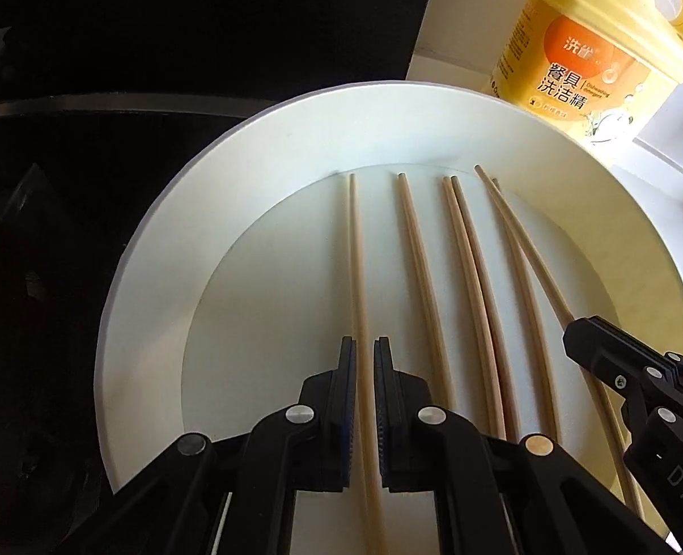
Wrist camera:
dist point (x=504, y=177) to point (x=633, y=292) in cm? Digits only.
Answer: 11.8
dist point (x=224, y=410) to point (x=518, y=46) in cm? Digits only.
Answer: 27.2
dist point (x=302, y=272) to point (x=575, y=46) in cm? Digits only.
Answer: 21.3
From this vantage point, how far off is point (x=575, y=46) in cm? Digits only.
Answer: 14.0
Need to know if point (x=117, y=173) is further from the camera than point (x=518, y=46). (yes/no)
Answer: Yes.
Give me the depth of point (x=302, y=272). Give it in cm. Digits only.
Answer: 17.1
Can you tell how far point (x=224, y=410) is from the camera in cm? Digits only.
Answer: 14.0
Where along the depth axis is point (x=504, y=177), counting from the camera in cm? Digits only.
Answer: 20.1
